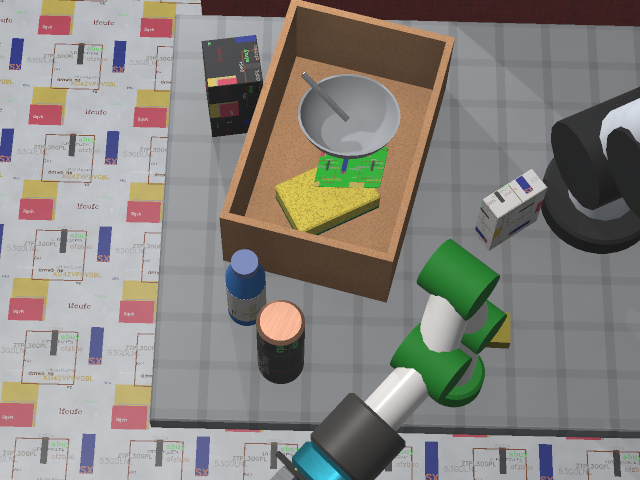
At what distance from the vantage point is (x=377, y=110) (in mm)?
1915

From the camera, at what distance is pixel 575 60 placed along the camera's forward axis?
2.02 metres

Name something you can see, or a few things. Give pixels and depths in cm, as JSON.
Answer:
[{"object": "bottle", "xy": [245, 287], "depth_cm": 177.2}, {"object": "card", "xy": [351, 171], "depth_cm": 189.5}]

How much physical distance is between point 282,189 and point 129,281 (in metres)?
0.90

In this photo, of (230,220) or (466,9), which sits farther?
(466,9)

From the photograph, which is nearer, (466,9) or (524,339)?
(524,339)

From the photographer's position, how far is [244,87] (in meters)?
1.87

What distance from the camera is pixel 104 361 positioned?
8.810ft

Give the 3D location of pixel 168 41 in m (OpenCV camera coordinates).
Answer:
(-0.278, -0.364, 2.943)

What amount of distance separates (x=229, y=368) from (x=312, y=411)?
0.356ft

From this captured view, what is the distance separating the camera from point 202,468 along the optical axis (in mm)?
2613

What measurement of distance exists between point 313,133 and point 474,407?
1.221 feet

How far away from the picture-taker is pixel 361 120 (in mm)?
1920

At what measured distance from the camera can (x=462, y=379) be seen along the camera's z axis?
178.5 cm

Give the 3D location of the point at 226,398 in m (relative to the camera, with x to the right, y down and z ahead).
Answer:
(-0.107, 0.181, 1.831)

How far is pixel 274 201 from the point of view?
1.93 m

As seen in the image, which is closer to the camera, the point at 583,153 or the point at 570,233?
the point at 583,153

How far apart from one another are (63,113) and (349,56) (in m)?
1.02
